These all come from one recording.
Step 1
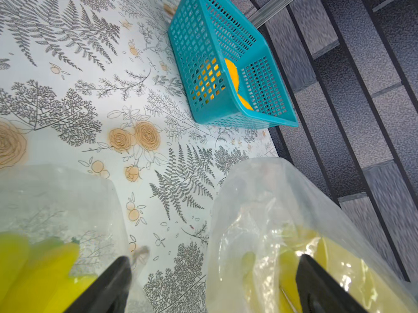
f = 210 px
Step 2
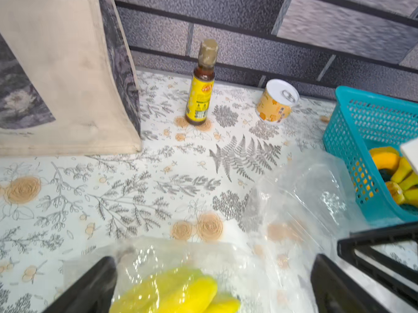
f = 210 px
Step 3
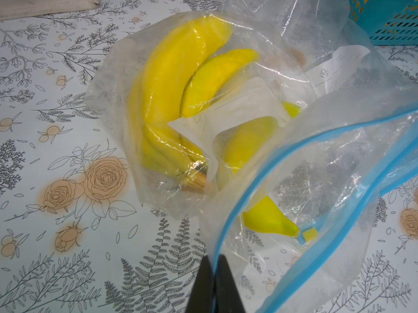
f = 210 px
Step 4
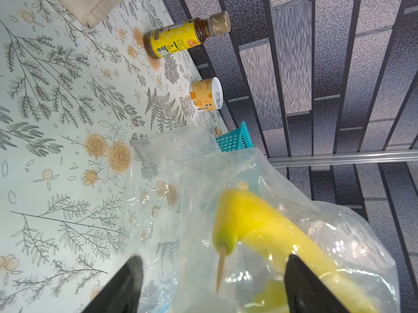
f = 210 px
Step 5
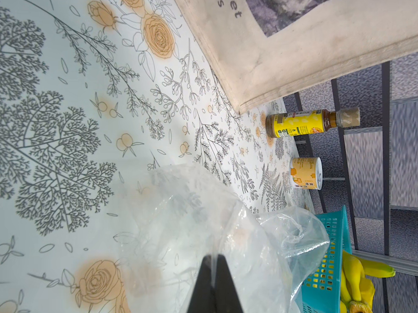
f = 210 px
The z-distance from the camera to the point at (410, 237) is 69 centimetres.
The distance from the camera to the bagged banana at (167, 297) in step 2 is 21 centimetres.
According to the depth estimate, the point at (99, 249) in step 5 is 16 centimetres from the camera.
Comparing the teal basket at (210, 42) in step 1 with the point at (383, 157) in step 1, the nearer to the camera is the teal basket at (210, 42) in step 1.
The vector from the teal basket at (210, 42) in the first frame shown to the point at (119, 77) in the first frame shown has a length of 13 centimetres.
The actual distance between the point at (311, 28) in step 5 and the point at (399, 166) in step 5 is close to 54 centimetres.
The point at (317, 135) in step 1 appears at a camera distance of 67 centimetres.
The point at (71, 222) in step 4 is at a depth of 24 centimetres.
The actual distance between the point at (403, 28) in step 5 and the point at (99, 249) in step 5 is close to 31 centimetres.
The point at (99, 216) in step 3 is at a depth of 20 centimetres.
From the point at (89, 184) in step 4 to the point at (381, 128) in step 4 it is 90 centimetres.
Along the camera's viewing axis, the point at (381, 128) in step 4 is 73 centimetres out.
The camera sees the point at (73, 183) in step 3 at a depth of 21 centimetres.
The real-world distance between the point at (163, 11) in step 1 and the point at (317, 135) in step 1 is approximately 55 centimetres.
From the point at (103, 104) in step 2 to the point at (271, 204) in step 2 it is 30 centimetres.
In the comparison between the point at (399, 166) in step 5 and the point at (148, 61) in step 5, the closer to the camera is the point at (148, 61) in step 5.
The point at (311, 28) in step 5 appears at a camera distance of 20 centimetres.
